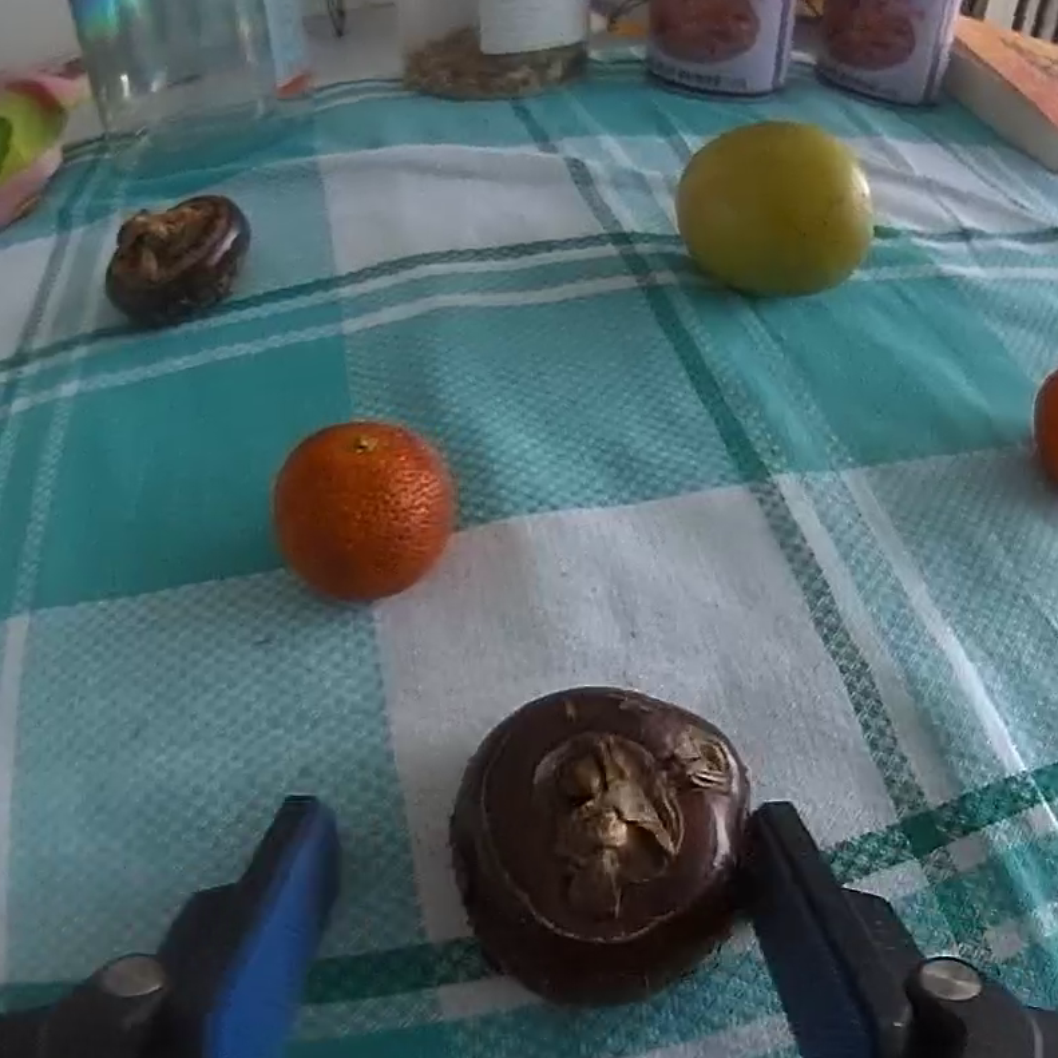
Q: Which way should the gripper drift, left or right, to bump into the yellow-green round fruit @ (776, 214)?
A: right
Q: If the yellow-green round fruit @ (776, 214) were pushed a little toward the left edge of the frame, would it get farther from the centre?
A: no
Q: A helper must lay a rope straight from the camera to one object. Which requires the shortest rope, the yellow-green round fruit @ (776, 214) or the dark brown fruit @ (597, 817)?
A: the dark brown fruit
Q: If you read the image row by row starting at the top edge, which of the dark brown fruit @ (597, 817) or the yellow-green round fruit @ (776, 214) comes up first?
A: the yellow-green round fruit
